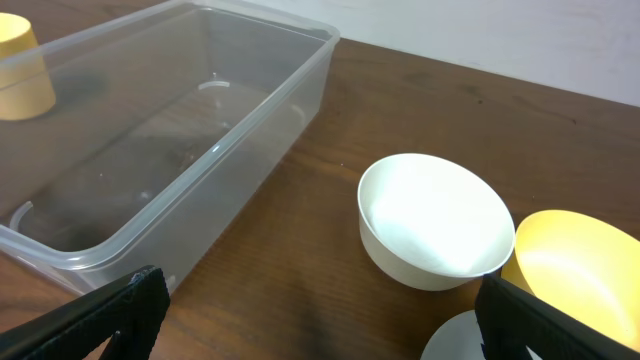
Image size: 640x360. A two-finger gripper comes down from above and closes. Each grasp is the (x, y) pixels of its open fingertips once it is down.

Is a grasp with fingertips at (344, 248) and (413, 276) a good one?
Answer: No

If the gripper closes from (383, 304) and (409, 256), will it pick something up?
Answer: Yes

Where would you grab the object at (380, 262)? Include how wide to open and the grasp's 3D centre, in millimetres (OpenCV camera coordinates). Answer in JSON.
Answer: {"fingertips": [[376, 304], [409, 252]], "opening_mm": 53, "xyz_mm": [56, 71, 236]}

